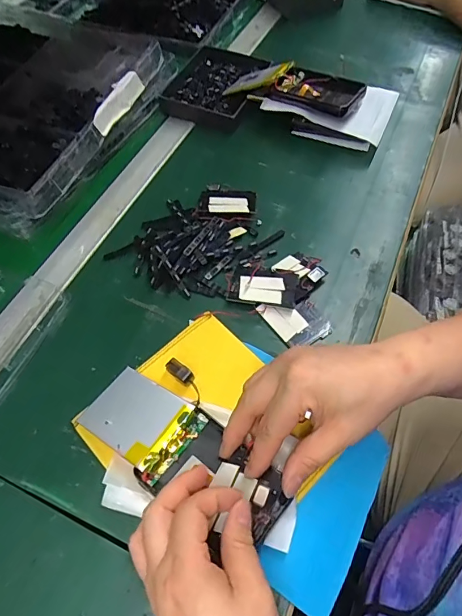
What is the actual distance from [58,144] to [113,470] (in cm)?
35.2

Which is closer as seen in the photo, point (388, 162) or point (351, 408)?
point (351, 408)

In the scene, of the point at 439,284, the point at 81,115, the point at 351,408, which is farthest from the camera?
the point at 439,284

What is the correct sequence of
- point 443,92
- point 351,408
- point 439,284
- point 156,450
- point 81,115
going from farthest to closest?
point 439,284
point 443,92
point 81,115
point 156,450
point 351,408

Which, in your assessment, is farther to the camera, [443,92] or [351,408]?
[443,92]

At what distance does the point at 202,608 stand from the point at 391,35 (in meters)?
0.864

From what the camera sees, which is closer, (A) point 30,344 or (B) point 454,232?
(A) point 30,344

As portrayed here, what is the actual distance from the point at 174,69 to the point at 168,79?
22 mm

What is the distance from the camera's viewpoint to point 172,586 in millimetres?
228

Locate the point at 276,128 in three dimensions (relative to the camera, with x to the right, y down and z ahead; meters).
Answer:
(0.060, -0.236, 0.550)

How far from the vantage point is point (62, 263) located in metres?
0.442

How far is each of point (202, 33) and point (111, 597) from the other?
72.9 centimetres

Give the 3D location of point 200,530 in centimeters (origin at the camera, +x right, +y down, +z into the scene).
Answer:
(-1.8, 13.2, 24.8)

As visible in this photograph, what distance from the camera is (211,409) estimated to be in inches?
13.69

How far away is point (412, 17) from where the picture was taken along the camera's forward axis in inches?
28.61

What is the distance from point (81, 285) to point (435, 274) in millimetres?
572

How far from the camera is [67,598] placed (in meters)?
0.290

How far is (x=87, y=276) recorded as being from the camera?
0.432 meters

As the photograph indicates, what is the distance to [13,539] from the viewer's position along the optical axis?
1.017 ft

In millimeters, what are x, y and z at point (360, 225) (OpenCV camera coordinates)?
(143, -91, 463)

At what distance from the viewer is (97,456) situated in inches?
13.19

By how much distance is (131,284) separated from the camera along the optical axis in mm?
424

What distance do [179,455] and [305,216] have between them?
29.0cm
